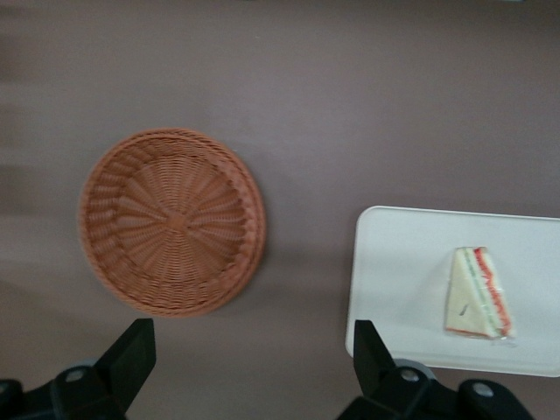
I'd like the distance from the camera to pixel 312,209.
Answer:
56.0 cm
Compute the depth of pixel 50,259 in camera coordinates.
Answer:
58.8 cm
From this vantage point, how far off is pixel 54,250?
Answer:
58.6 cm
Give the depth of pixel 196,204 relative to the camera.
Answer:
55.3 cm
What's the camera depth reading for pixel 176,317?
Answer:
53.0 cm
